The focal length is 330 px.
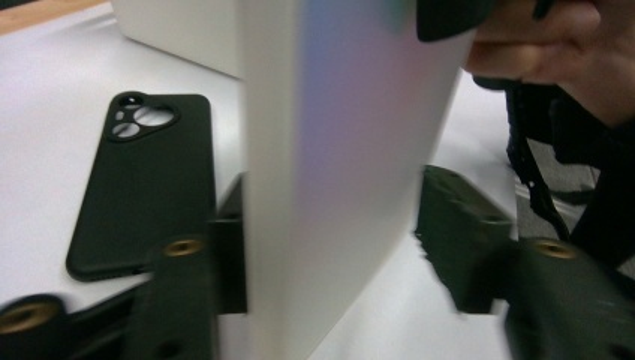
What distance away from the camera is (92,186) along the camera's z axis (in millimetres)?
200

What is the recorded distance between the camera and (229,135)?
26.7cm

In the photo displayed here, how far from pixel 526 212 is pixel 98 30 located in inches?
17.96

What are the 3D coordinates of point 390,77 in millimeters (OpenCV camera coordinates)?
(19, -28, 87)

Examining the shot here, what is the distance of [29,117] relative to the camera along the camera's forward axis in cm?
24.6

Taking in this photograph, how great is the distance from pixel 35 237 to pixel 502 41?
267 millimetres

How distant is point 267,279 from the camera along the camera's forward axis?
7.7 cm

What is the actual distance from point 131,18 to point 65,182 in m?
0.193

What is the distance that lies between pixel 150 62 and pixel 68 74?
70 mm

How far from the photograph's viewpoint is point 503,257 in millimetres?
75

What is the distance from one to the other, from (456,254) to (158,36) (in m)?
0.347

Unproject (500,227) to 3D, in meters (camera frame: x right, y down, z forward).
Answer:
(0.042, 0.011, 0.073)

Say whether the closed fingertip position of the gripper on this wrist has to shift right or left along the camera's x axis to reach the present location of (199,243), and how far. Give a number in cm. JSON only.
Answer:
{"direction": "left", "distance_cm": 3.5}

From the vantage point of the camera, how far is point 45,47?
31.4 centimetres

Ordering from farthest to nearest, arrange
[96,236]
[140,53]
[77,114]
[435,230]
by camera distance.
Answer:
[140,53], [77,114], [96,236], [435,230]

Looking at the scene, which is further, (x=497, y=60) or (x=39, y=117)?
(x=39, y=117)

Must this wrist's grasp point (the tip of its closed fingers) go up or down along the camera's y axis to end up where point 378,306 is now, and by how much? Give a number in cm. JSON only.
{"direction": "down", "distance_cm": 6.5}

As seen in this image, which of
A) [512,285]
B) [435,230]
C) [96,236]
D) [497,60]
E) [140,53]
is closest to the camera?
[512,285]

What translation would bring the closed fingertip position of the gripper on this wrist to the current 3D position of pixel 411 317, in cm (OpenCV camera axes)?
(4.4, 7.1, 7.2)

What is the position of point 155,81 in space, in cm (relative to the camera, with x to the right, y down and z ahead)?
(-15.2, -9.2, 30.3)

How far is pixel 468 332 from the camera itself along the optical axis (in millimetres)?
185

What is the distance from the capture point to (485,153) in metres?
0.305

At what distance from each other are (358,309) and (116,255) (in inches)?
5.34

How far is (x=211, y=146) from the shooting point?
243 mm

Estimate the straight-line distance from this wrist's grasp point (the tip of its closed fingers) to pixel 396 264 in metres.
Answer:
0.113

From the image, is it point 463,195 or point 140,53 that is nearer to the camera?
point 463,195
